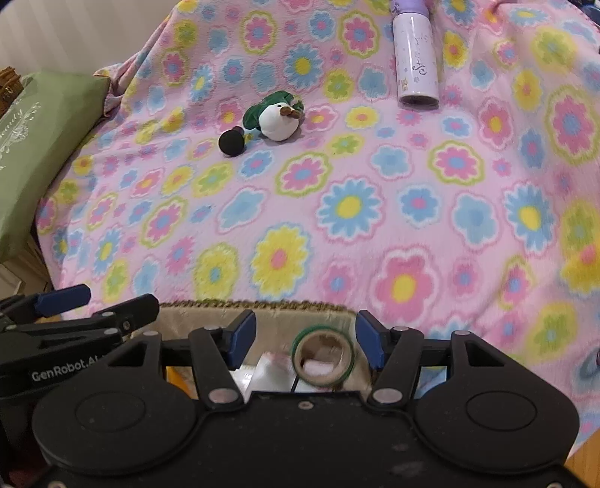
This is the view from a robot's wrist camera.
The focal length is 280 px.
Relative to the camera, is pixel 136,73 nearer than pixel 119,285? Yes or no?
No.

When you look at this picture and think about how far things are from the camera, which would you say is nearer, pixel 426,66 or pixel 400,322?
Pixel 400,322.

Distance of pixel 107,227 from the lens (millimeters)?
345 millimetres.

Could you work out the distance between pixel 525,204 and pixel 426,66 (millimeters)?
236 millimetres.

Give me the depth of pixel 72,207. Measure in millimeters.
390 millimetres.

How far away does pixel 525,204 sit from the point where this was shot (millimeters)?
217 millimetres.

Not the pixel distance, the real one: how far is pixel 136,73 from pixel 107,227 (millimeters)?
328 millimetres.

